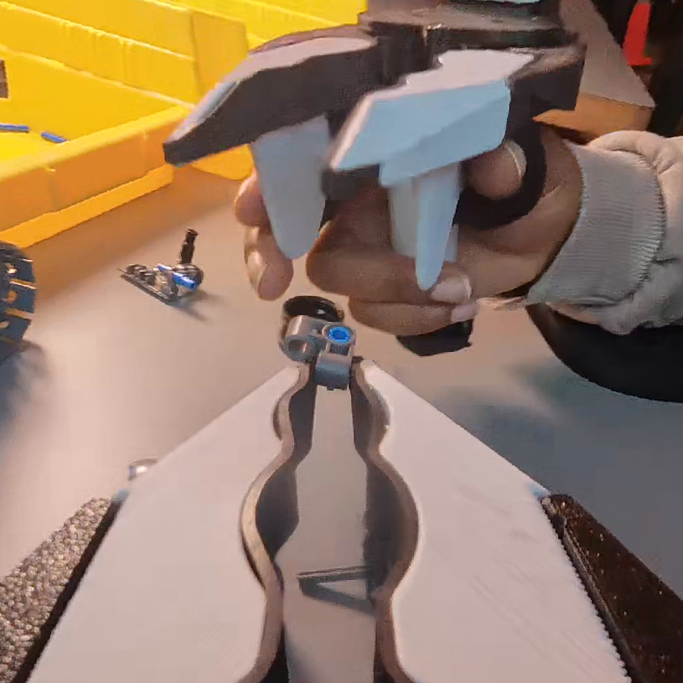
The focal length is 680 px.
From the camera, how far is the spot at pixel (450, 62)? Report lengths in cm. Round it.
20
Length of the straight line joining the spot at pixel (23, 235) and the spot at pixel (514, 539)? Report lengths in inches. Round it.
14
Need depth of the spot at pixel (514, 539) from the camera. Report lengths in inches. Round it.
3
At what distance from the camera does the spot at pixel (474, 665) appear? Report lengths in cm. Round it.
7
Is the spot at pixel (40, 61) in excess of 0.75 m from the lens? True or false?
False
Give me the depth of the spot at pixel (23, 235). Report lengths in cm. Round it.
37
